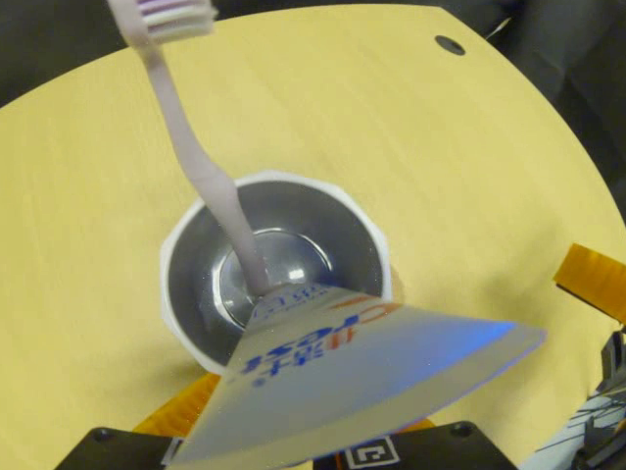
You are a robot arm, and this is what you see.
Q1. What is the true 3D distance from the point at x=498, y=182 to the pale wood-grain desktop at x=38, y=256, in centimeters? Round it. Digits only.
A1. 45

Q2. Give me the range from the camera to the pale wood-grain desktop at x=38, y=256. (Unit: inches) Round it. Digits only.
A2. 7

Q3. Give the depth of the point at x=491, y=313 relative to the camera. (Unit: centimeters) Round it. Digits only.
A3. 25

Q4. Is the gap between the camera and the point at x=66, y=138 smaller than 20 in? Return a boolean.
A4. true

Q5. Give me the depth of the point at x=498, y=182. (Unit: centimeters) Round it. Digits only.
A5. 29

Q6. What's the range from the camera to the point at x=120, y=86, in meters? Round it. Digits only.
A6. 0.24

